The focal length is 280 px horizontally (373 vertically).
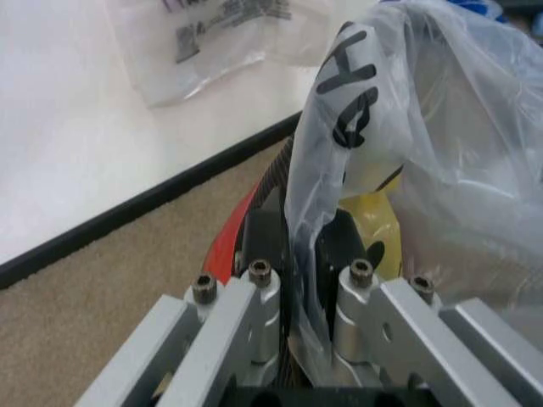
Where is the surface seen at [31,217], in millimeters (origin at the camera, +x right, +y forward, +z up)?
(-404, 462, -15)

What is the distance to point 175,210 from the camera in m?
0.608

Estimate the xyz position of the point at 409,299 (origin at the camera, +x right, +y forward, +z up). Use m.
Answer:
(0.037, 0.073, -0.019)

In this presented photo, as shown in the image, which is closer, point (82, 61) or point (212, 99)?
point (82, 61)

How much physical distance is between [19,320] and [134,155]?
30.7 cm

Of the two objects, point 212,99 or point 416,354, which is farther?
point 212,99

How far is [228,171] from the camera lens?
2.165 ft

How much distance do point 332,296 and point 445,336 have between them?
1.44 inches

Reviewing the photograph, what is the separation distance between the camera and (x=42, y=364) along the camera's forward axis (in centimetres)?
47.2

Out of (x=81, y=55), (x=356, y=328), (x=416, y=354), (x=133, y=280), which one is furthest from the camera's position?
(x=133, y=280)

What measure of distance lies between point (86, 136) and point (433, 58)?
1.520 ft

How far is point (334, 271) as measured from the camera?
0.093 metres

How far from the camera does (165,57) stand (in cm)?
37.8

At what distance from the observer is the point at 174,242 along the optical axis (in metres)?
0.582

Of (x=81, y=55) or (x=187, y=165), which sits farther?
(x=187, y=165)

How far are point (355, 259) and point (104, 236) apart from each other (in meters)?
0.603

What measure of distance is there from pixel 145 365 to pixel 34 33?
1.271 feet

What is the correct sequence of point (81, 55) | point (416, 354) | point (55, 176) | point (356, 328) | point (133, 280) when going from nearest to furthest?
point (416, 354), point (356, 328), point (81, 55), point (55, 176), point (133, 280)

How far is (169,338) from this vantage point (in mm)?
71

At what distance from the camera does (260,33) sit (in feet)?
1.471

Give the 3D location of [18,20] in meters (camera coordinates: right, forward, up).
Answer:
(-0.274, 0.298, 0.151)

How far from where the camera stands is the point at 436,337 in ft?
0.209

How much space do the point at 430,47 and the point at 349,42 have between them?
61 millimetres
